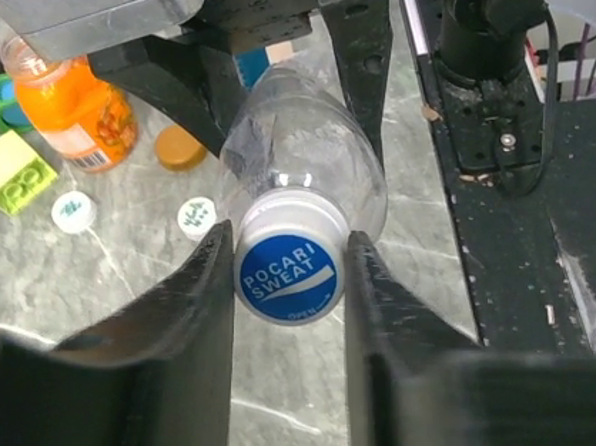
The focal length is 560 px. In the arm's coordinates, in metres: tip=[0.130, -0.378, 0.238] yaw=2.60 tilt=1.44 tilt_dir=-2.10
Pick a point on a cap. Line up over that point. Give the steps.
Cap: at (287, 277)
Where the gripper would land: (360, 400)
Error right in the image ≈ -0.001 m
Error up in the image ≈ -0.011 m (as if seen from straight overhead; perspective puts the point's pixel above the landing spot)
Image right, in the arm's axes = (cos(yaw), sin(yaw)) = (cos(2.60), sin(2.60)) = (-0.857, 0.516)
Image up, in the arm's axes = (-sin(yaw), cos(yaw)) = (-0.516, -0.857)
Move = error right × image right + error up × image up = -0.001 × (-0.857, 0.516) + (-0.011) × (-0.516, -0.857) = (0.007, 0.009) m
Goal = tip + move = (0.130, -0.378) + (0.007, 0.009) = (0.137, -0.369) m
Length of the move = √(0.007² + 0.009²) = 0.011 m
Lined up before the move (within 0.02 m)? 0.011 < 0.02, so yes
